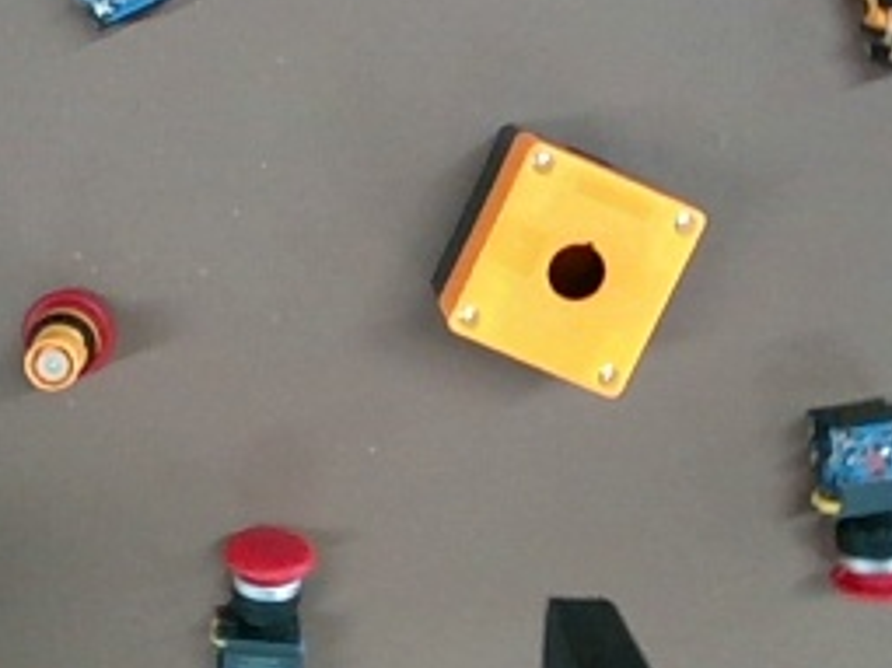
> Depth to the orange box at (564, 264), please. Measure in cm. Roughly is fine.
51 cm
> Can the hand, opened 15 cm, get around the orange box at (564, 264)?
yes
